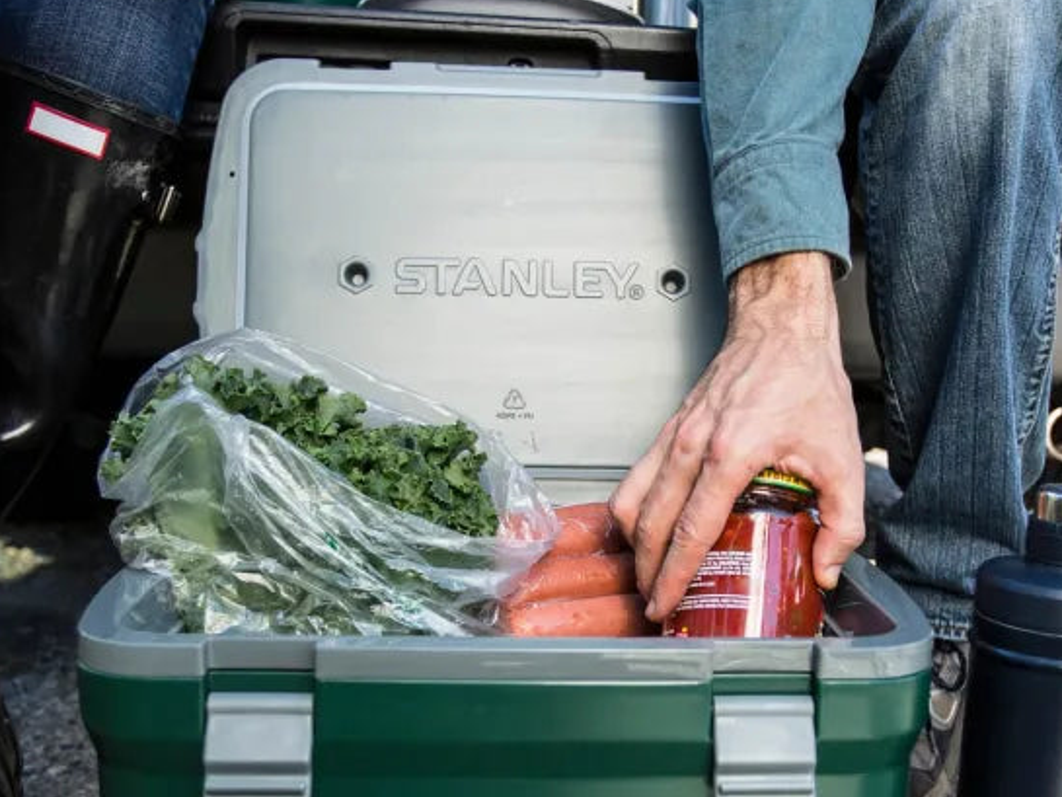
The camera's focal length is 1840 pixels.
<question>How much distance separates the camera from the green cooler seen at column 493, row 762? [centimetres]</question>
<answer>81.4</answer>
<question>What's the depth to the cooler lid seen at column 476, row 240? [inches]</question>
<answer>45.9</answer>
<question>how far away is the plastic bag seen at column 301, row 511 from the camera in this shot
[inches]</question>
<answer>35.1</answer>
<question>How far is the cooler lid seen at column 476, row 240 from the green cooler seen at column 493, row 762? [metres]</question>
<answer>0.453</answer>
